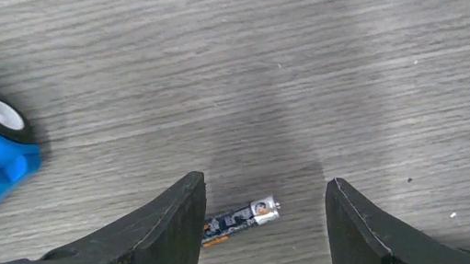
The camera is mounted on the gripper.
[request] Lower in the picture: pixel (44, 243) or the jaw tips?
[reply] pixel (44, 243)
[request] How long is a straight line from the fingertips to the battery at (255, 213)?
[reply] 14 millimetres
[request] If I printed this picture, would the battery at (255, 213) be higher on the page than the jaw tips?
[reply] no
